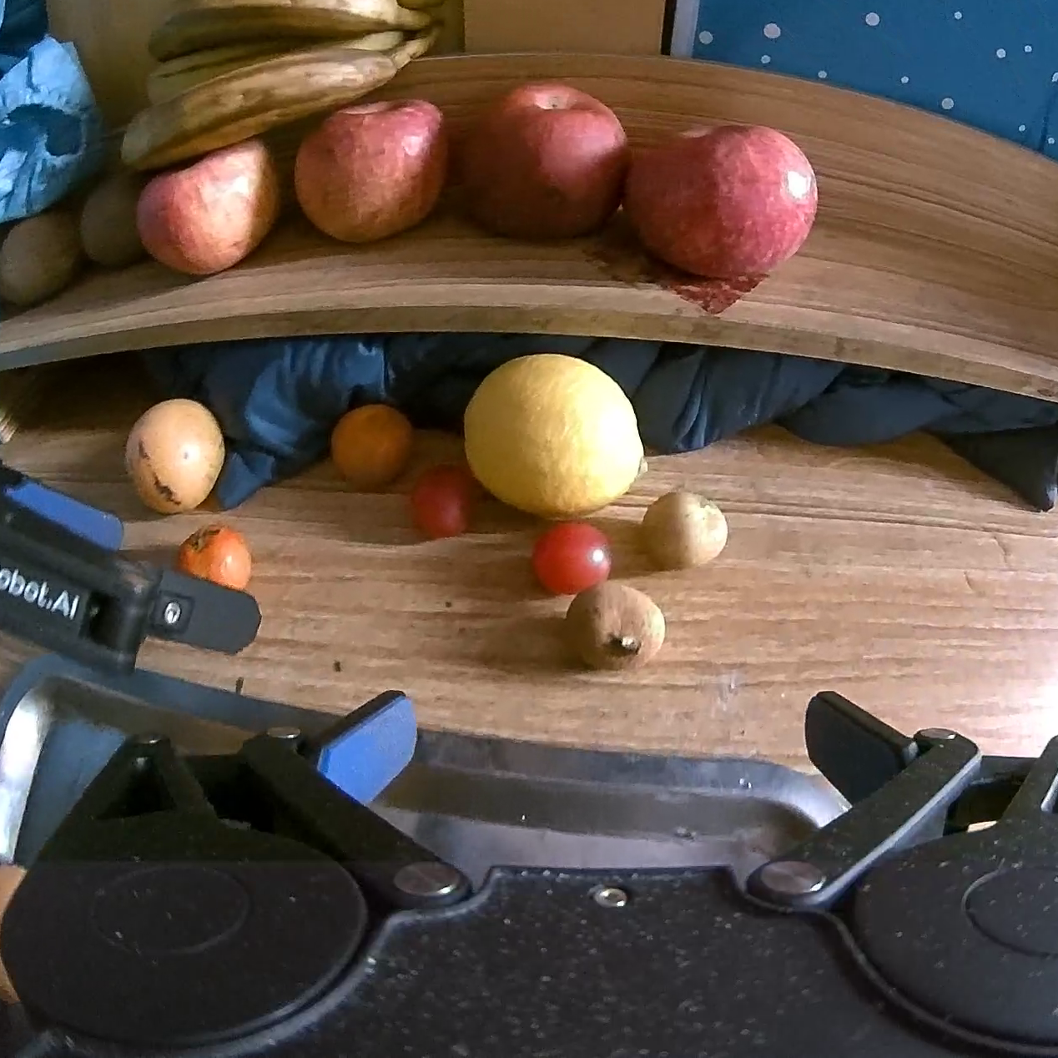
In the camera's frame, moving the lemon at (554, 445) to where the metal tray at (485, 803) is takes 1.7 cm to the left, 10.3 cm down and 3.4 cm back.
The vertical direction in the picture that takes the pale round fruit at (174, 445) to the metal tray at (485, 803) is down.
The side of the image the metal tray at (485, 803) must move toward to reach the pale round fruit at (174, 445) is the left.
